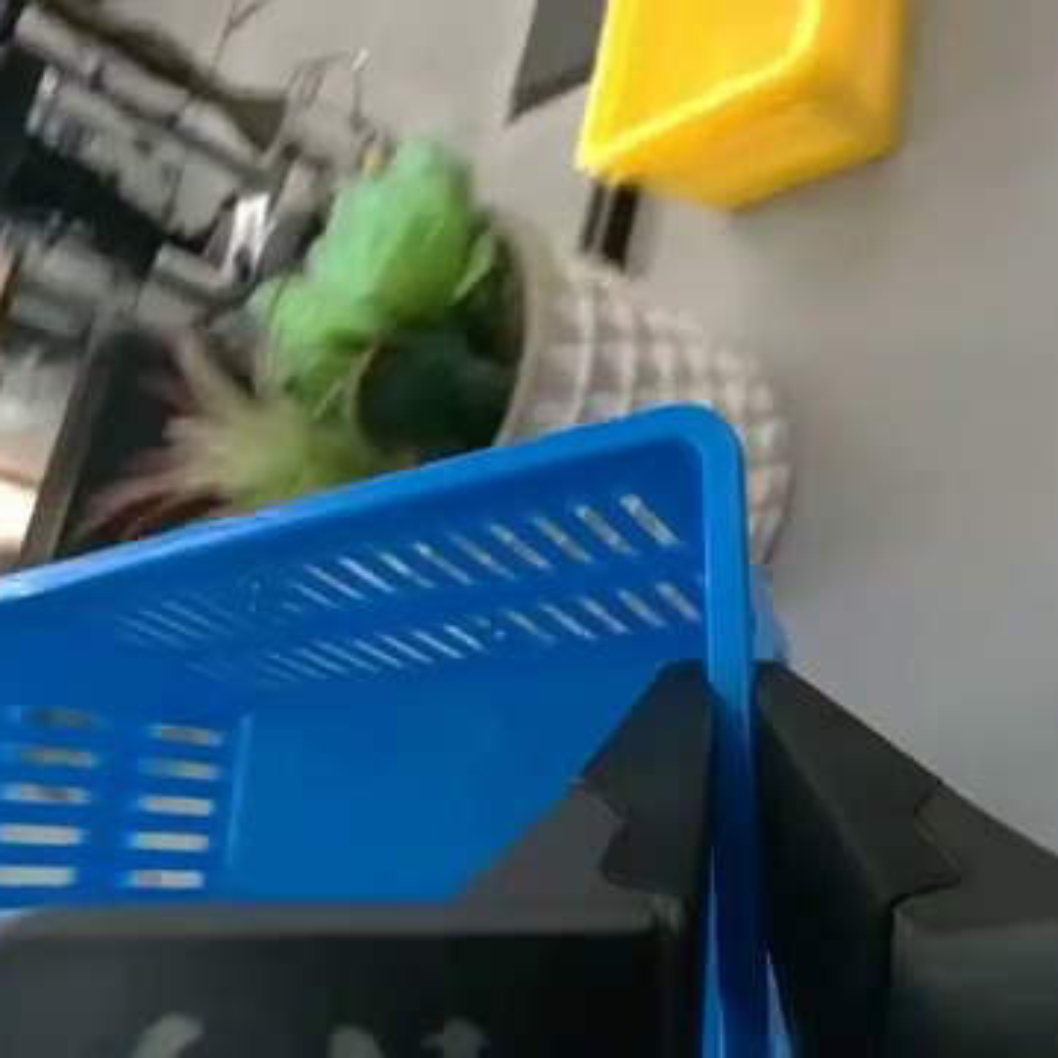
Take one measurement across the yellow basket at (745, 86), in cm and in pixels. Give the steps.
Physical span ≈ 14.3 cm
Edge pixels: (589, 104), (897, 104)
Span in pixels = 897 - 589 = 308 px
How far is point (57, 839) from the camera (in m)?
0.181
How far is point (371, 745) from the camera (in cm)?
19.7
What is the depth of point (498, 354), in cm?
31.2
